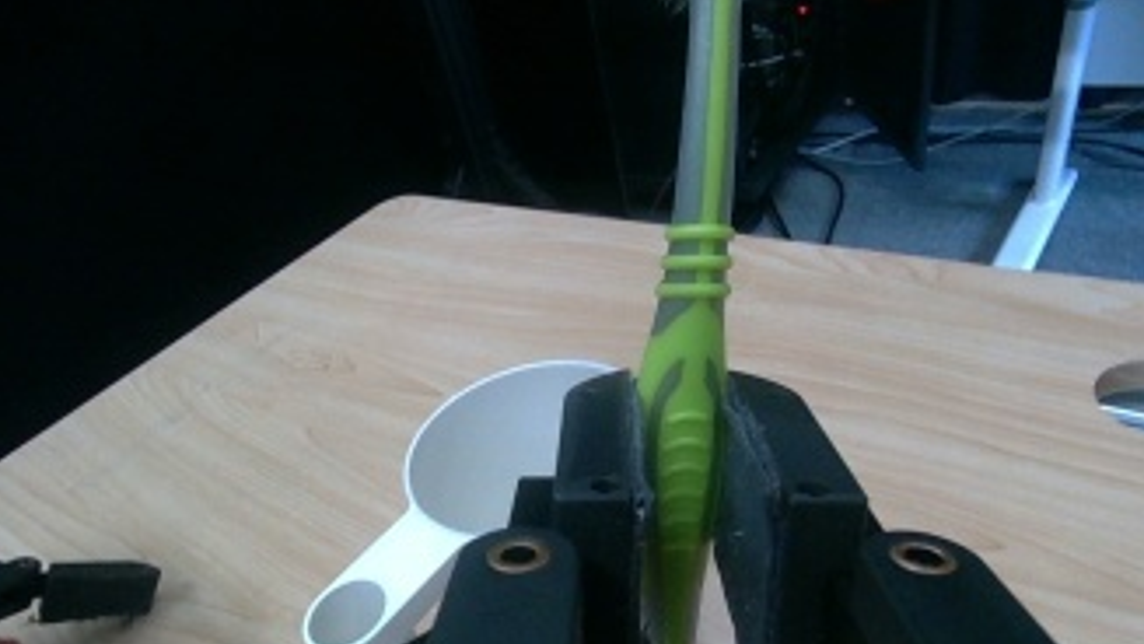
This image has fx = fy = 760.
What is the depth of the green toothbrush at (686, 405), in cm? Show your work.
Physical size: about 1.0 cm
Edge pixels: (640, 404), (720, 407)
Size in the image = sqrt((720 - 640)^2 + (407 - 404)^2) = 80 px
Depth = focal length * physical size / size in the image = 760 * 1.0 / 80 = 9.5 cm
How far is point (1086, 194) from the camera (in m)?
1.518
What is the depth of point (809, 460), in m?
0.081
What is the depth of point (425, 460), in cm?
23.0
